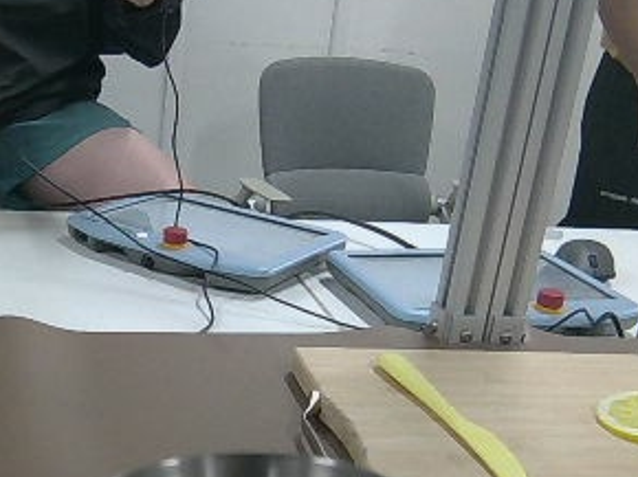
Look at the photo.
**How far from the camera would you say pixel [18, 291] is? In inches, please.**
42.4 inches

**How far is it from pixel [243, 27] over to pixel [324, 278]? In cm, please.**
153.4 centimeters

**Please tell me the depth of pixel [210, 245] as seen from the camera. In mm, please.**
1209 millimeters

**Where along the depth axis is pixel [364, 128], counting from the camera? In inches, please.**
95.9 inches

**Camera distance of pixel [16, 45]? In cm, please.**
154.5 centimeters

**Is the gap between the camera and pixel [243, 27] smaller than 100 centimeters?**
nope

